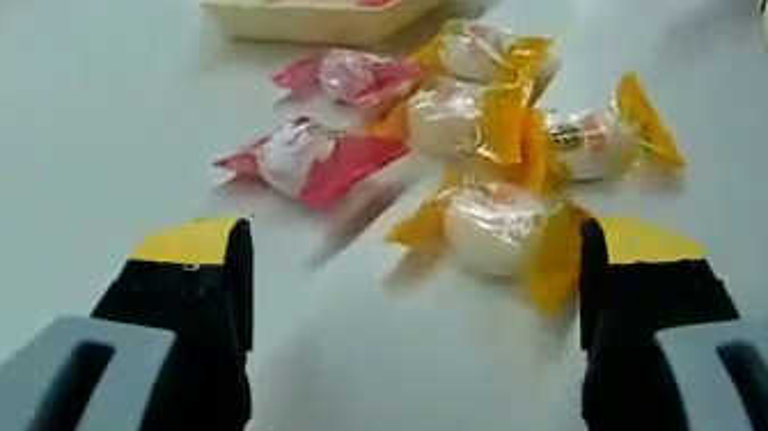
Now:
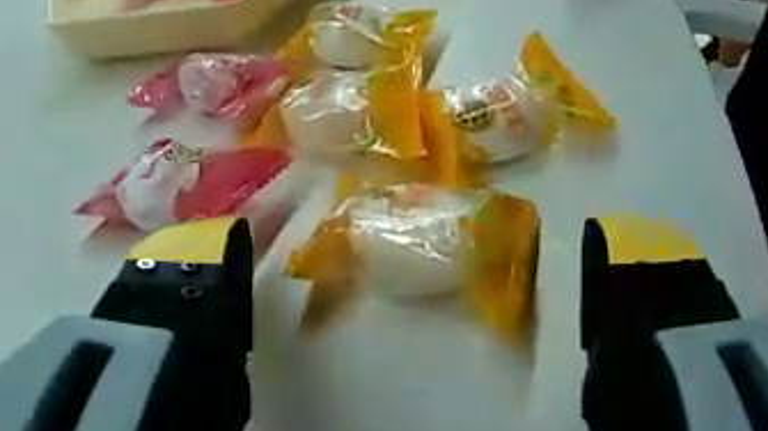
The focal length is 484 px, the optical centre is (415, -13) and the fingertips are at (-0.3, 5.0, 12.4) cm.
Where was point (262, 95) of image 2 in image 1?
[392, 92]
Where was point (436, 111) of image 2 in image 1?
[536, 128]
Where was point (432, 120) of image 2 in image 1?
[531, 135]
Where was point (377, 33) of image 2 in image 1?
[498, 53]
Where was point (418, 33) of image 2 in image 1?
[533, 58]
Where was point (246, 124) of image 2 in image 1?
[375, 116]
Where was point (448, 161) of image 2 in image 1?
[537, 171]
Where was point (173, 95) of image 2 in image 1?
[311, 80]
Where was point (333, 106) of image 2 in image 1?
[452, 112]
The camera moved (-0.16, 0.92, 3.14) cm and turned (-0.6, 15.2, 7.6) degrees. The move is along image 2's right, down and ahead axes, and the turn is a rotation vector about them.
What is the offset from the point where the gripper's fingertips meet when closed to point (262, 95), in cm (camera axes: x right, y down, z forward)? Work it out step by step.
Match in image 1: (392, 92)
Lens distortion: too large to triangulate
Depth ≈ 17.2 cm
Right of the camera ≈ -5.7 cm
Down from the camera ≈ 4.0 cm
Offset = (right, down, depth) − fingertips = (-5.7, 4.0, 17.2) − (-0.3, 5.0, 12.4) = (-5.4, -1.0, 4.8) cm
Would the fingertips close on that exact spot? no
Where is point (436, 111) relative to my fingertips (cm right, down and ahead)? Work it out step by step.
Match in image 1: (536, 128)
Lens distortion: too large to triangulate
Depth ≈ 16.0 cm
Right of the camera = (x − centre x) × depth ÷ focal length = (436 − 415) × 16.0 ÷ 484 = 0.7 cm
Down from the camera = (y − centre y) × depth ÷ focal length = (111 − (-13)) × 16.0 ÷ 484 = 4.1 cm
Offset = (right, down, depth) − fingertips = (0.7, 4.1, 16.0) − (-0.3, 5.0, 12.4) = (1.0, -0.9, 3.6) cm
Would the fingertips close on that exact spot? no
